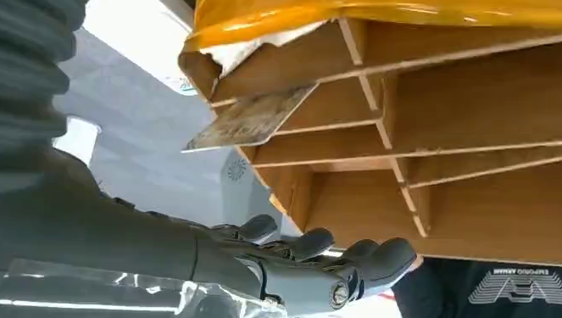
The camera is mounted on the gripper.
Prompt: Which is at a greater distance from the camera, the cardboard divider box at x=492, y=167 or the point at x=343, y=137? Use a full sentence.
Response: Of the cardboard divider box at x=492, y=167 and the point at x=343, y=137, the more distant from the viewpoint is the point at x=343, y=137.

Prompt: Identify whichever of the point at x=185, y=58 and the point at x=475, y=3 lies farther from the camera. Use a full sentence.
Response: Comparing how far the point at x=185, y=58 and the point at x=475, y=3 are from the camera, the farther is the point at x=185, y=58.

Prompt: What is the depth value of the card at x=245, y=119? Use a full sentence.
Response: Looking through the camera, the card at x=245, y=119 is about 7.1 in away.

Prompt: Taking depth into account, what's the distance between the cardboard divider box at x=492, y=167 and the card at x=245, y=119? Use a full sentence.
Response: As the crow flies, the cardboard divider box at x=492, y=167 to the card at x=245, y=119 is 4.8 in.

